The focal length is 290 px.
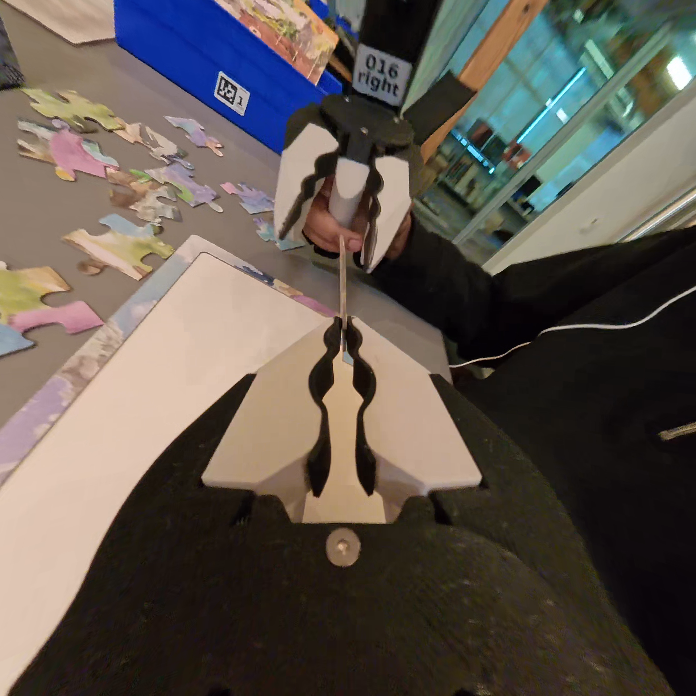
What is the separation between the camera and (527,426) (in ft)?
0.871

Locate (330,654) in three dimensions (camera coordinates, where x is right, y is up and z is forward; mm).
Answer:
(-2, -41, 39)

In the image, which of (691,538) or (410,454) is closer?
(410,454)

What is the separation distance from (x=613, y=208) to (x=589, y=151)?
187.2cm

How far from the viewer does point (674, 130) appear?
2.093m

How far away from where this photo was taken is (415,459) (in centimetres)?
6.9

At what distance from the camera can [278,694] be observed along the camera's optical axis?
3.7 cm

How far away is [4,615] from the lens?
0.094m

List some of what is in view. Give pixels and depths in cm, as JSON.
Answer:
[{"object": "blue bin", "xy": [188, 49], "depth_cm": 35.9}, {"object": "white puzzle tray", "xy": [124, 320], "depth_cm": 17.1}]

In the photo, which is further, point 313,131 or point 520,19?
point 520,19

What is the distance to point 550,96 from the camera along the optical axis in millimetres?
4701

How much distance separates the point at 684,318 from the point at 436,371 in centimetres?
20.5

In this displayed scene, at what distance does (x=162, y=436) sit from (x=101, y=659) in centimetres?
12.5

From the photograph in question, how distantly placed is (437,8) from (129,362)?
26.8 centimetres

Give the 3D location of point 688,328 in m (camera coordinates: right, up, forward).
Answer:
(0.268, 0.015, 0.229)

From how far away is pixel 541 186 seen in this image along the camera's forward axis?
14.215 feet

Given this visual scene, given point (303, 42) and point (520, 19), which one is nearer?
point (303, 42)

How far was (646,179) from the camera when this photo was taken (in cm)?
229.7
